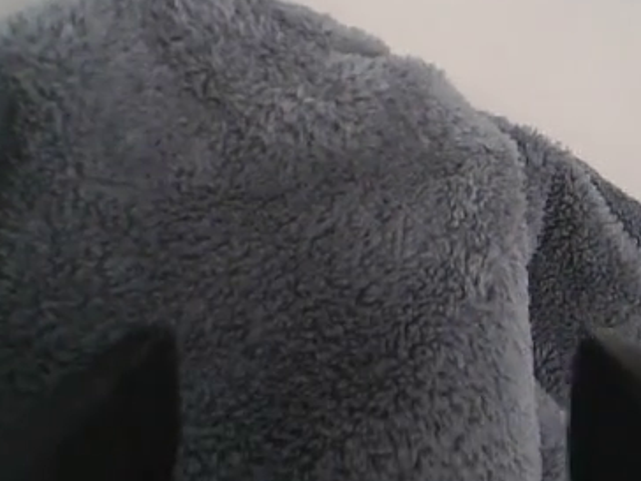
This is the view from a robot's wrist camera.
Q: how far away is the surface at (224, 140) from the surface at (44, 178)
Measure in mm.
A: 32 millimetres.
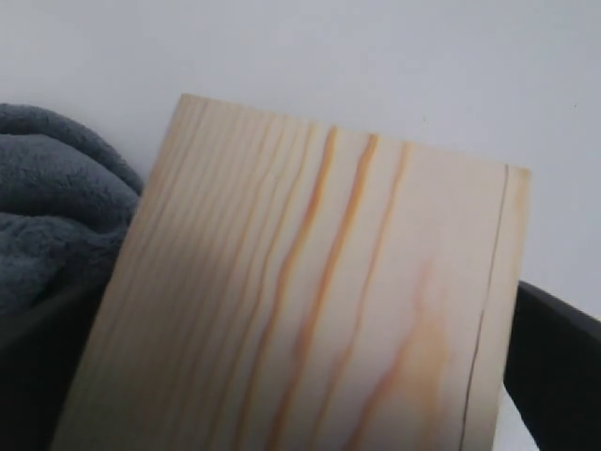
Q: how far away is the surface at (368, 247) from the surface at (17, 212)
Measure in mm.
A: 133 millimetres.
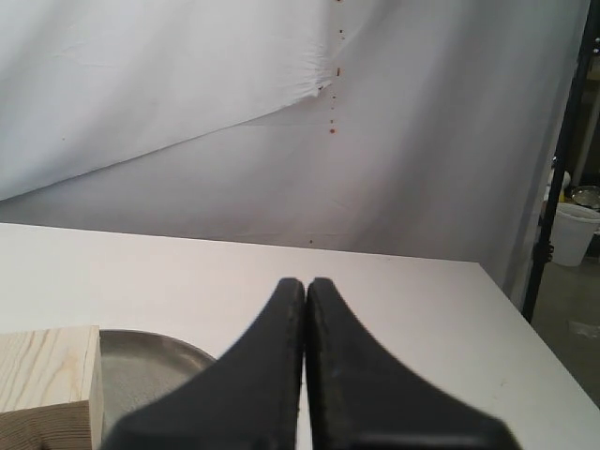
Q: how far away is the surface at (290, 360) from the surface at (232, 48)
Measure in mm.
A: 886 millimetres.
